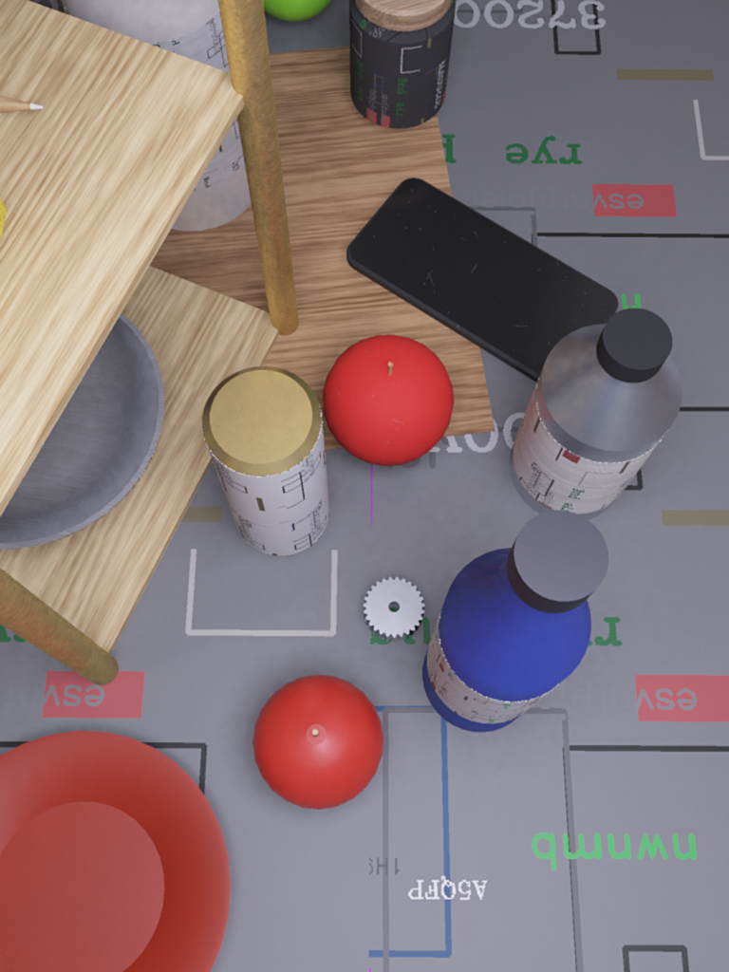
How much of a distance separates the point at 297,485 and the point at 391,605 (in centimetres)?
11.5

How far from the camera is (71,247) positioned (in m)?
0.39

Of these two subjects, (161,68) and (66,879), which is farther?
(66,879)

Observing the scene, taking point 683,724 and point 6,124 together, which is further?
point 683,724

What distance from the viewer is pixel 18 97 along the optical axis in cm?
41.0

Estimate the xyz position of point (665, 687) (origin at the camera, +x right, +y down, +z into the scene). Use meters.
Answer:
(0.160, 0.107, 0.532)

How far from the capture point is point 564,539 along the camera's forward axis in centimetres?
31.8

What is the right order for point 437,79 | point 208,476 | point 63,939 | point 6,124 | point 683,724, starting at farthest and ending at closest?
point 437,79, point 208,476, point 683,724, point 63,939, point 6,124

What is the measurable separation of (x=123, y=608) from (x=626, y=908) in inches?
11.78

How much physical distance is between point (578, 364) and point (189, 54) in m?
0.25

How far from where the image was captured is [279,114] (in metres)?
0.66

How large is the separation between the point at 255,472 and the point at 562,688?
214mm

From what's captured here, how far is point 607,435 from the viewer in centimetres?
45.8

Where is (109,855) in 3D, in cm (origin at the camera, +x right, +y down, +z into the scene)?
(-12.7, 18.4, 49.7)

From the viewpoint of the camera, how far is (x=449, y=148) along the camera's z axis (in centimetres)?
65.0

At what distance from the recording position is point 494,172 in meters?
0.64

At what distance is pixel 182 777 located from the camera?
50.0cm
